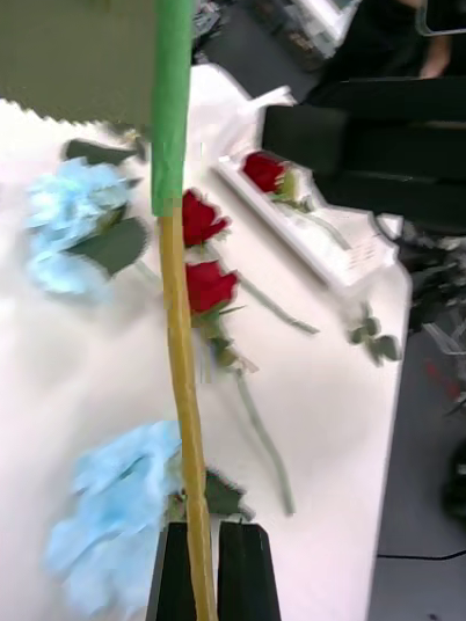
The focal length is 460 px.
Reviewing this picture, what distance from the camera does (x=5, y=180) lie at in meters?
0.492

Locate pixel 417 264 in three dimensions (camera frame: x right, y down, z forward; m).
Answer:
(0.517, -0.129, 1.287)

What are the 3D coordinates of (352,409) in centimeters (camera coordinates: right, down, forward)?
(18.2, 15.1, 69.8)

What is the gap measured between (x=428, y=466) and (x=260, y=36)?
3.887 metres

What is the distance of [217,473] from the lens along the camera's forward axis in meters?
0.472

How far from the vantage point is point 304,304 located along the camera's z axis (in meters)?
0.768

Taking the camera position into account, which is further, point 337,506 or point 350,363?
point 350,363

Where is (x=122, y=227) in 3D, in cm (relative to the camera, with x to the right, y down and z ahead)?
(-10.9, -8.2, 44.5)

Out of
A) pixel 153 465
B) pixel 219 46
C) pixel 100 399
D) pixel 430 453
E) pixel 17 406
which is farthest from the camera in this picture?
pixel 219 46

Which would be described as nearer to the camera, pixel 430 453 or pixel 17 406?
pixel 17 406

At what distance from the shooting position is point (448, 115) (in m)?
0.207

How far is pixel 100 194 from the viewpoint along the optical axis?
1.531 feet

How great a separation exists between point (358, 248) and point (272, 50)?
397.5 cm

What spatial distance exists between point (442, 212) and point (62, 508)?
0.343 m

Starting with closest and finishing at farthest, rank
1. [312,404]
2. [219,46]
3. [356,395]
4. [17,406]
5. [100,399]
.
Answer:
[17,406]
[100,399]
[312,404]
[356,395]
[219,46]

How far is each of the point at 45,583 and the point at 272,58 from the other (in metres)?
4.488

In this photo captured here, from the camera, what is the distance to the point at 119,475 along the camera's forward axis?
34.3 cm

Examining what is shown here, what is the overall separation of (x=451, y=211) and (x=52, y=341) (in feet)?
1.169

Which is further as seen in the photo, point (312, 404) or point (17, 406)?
point (312, 404)

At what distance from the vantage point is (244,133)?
840 millimetres

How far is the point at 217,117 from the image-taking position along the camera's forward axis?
36.58 inches

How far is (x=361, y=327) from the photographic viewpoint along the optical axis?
2.746 feet

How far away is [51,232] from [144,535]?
28.3cm
